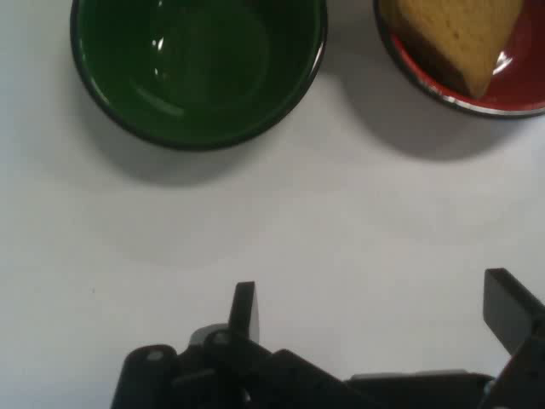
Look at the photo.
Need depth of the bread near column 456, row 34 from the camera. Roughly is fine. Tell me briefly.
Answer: 33cm.
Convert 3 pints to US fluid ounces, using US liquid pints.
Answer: Three US liquid pints equal 48 US fluid ounces.
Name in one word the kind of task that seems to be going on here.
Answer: Manipulation
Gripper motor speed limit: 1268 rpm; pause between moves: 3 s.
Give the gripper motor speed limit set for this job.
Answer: 1268 rpm
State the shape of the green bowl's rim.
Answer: Round
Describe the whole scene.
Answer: A black two-fingered gripper is open above a plain white surface. Near the top are a green bowl that looks empty and a red bowl with a dark rim, partly cut off by the edge of the photo. The red bowl holds a yellowish-brown wedge that looks like bread or cake.
